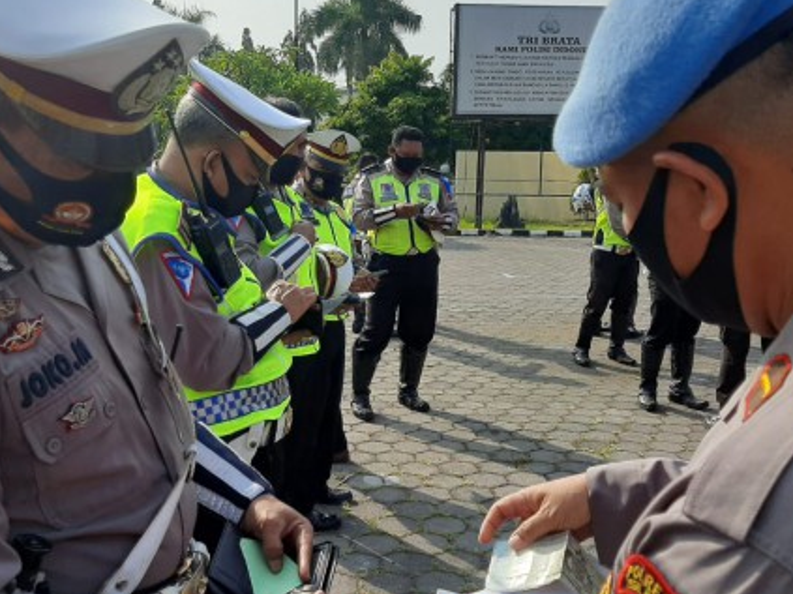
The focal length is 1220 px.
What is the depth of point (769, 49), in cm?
108.5
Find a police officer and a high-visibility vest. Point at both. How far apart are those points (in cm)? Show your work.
Police officer: pixel (209, 261), depth ≈ 212.0 cm
High-visibility vest: pixel (235, 300), depth ≈ 218.8 cm
Difference across the image ≈ 7.7 cm
Depth difference = 218.8 - 212.0 = 6.8 cm
Distance = sqrt(difference across the image^2 + depth difference^2) = sqrt(7.7^2 + 6.8^2) = 10.3 cm
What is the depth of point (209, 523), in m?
1.687
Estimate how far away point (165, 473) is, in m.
1.468
